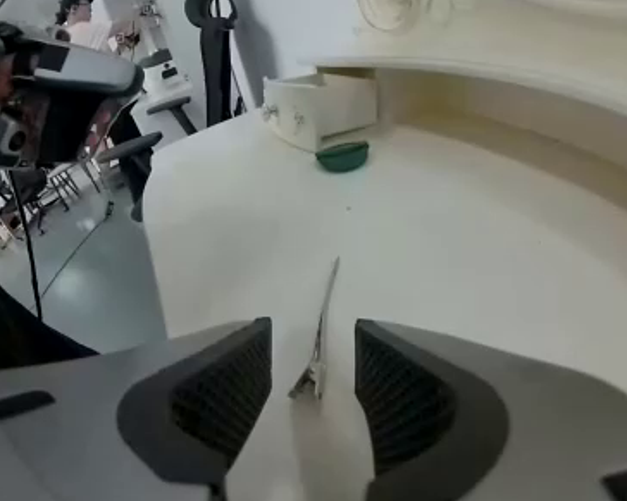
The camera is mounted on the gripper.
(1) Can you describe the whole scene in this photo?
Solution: A gripper with two dark, textured pads reaches over a white tabletop with a thin metal clip, a small dark green object and an open little drawer on it. The table looks like a vanity or desk with a curved raised section at the back. In the background on the left are other equipment, chairs and a person in a light top.
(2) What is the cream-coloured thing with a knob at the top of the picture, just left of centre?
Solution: A small open drawer
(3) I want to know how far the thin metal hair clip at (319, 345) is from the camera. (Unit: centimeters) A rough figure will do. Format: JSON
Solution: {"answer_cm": 13}
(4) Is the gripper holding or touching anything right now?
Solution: No, its jaws are open and it isn't holding anything.
